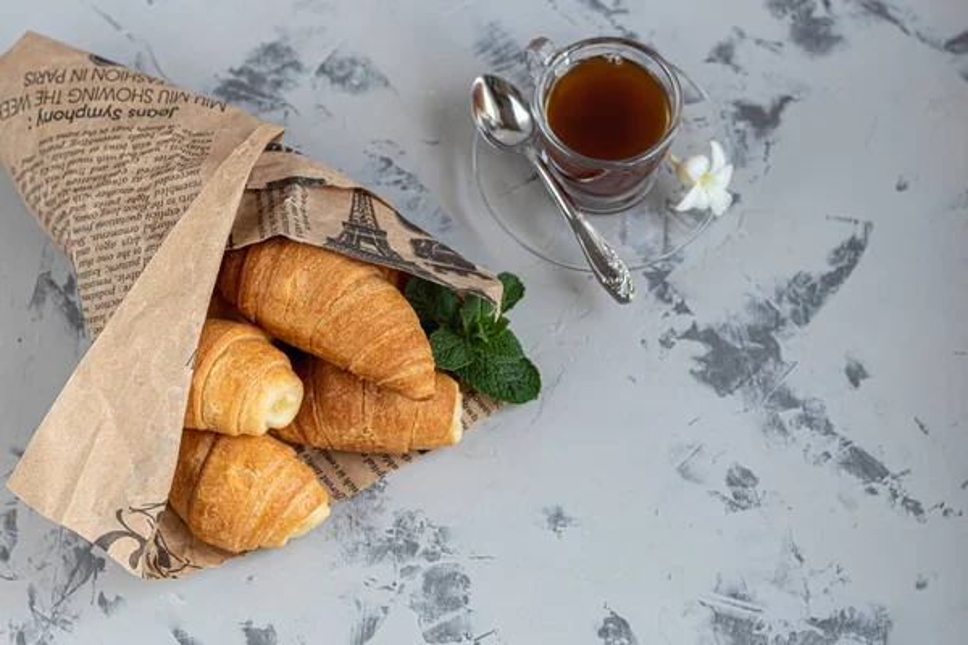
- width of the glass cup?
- about 7.2cm
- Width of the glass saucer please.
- about 12.9cm
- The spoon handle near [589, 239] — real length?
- about 9.1cm
